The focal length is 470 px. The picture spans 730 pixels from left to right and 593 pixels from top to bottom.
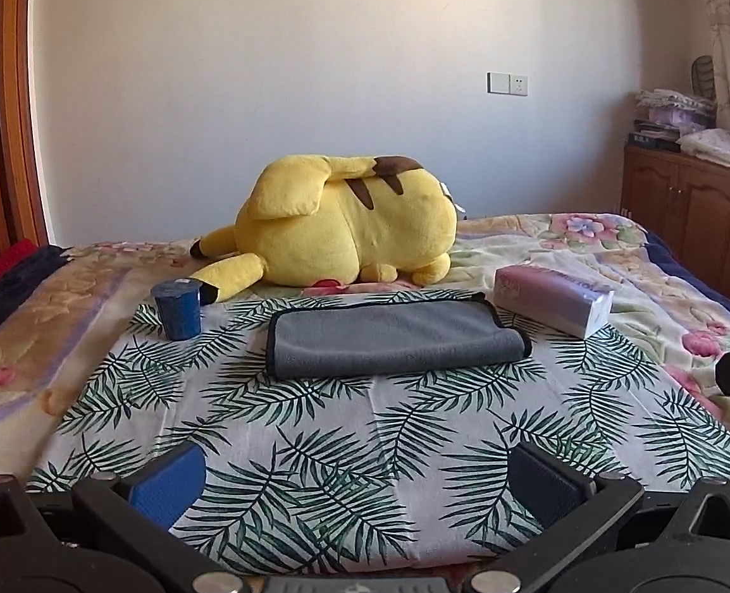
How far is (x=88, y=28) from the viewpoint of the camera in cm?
140.1

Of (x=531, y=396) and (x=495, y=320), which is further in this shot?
(x=495, y=320)

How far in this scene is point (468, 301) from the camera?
652 millimetres

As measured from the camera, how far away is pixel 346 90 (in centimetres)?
164.3

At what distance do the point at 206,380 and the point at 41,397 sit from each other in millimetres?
217

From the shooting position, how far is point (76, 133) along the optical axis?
1561 mm

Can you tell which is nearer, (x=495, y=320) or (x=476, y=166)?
(x=495, y=320)

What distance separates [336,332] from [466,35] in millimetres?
1532

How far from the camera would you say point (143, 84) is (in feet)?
5.03

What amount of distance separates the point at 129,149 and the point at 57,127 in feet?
1.18

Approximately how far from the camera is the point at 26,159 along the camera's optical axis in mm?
1466

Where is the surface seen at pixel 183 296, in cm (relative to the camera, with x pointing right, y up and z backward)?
(-22.3, 0.3, -55.2)

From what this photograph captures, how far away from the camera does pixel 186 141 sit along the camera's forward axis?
164.4cm

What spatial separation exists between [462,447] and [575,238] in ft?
2.72

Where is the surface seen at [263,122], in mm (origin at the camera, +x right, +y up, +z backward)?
(-376, 659, -1657)

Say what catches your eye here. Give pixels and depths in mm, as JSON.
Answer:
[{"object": "pink tissue pack", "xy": [555, 299], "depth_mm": 583}, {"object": "blue cup", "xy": [177, 311], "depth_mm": 555}, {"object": "palm-leaf cloth", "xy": [356, 425], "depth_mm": 409}, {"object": "black hem", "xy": [270, 349], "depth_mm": 491}, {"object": "yellow plush toy", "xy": [350, 229], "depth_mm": 783}]

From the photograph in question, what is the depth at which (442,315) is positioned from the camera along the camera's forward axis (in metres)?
0.60

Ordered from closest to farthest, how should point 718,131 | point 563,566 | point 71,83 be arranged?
1. point 563,566
2. point 718,131
3. point 71,83
